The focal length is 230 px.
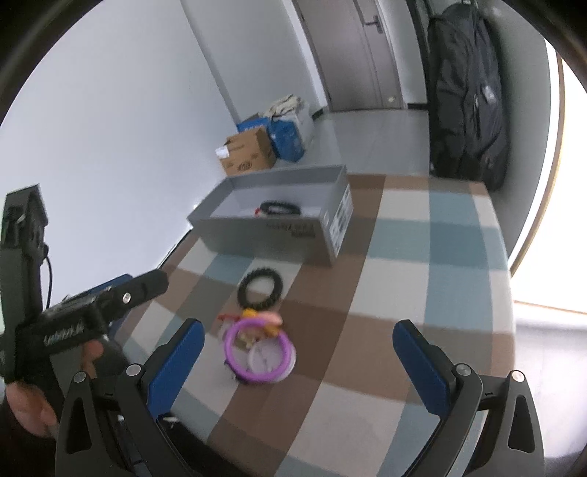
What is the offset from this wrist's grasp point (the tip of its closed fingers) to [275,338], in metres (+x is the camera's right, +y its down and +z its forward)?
(-0.021, 0.032, 0.049)

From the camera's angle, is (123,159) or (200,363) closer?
(200,363)

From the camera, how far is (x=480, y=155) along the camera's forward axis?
0.28m

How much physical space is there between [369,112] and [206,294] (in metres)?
2.36

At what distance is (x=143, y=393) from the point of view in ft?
0.17

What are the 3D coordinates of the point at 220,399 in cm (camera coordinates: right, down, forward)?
(-6.6, 12.0, 15.2)

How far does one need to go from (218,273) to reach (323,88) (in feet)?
8.24

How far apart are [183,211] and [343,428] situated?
117.4cm

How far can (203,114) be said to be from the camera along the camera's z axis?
991 mm

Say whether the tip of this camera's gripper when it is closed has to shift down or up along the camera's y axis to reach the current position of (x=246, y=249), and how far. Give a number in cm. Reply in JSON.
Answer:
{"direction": "up", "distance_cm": 4.3}

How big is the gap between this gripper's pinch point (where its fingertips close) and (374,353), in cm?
6.7

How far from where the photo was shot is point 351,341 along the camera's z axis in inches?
6.37

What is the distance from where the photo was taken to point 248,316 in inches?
6.95

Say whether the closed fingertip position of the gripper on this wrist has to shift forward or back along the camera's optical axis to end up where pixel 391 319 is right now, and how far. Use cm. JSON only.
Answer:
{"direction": "forward", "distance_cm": 3.4}

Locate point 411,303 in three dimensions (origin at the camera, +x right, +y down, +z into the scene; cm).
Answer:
(9.1, 3.9, 16.5)

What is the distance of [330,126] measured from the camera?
5.956 ft

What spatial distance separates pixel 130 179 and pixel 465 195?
113.4 centimetres

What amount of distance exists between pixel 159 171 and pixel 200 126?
347 millimetres

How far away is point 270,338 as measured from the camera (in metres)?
0.18

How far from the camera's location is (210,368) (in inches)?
6.89

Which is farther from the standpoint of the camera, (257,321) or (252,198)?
(252,198)

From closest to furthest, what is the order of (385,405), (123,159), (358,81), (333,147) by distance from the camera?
(385,405), (123,159), (333,147), (358,81)

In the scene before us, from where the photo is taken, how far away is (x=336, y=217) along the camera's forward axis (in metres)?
0.21

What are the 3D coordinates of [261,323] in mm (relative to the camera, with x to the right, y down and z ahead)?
(-29, 52, 165)

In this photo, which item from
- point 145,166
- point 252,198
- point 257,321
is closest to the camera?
point 257,321

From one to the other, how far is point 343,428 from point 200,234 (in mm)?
260
